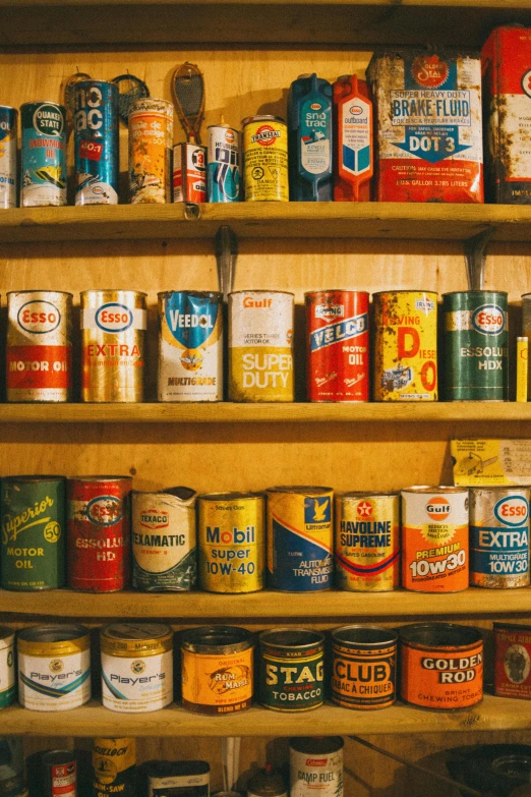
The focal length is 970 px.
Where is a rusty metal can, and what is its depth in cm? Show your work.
Location: (99, 532)
Endpoints: (98, 591), (100, 476)
Apparent size = √((100 − 98)² + (591 − 476)²) = 115 px
Real size ≈ 16.7 cm
Depth = focal length × real size / apparent size = 970 × 16.7 / 115 = 140.9 cm
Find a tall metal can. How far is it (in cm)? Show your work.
Location: (96, 143)
Endpoints: (96, 80), (97, 204)
Apparent size = √((97 − 96)² + (204 − 80)²) = 124 px
Real size ≈ 18.3 cm
Depth = focal length × real size / apparent size = 970 × 18.3 / 124 = 143.2 cm
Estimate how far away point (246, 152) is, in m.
1.43
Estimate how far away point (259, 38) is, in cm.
154.4
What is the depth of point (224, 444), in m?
1.55
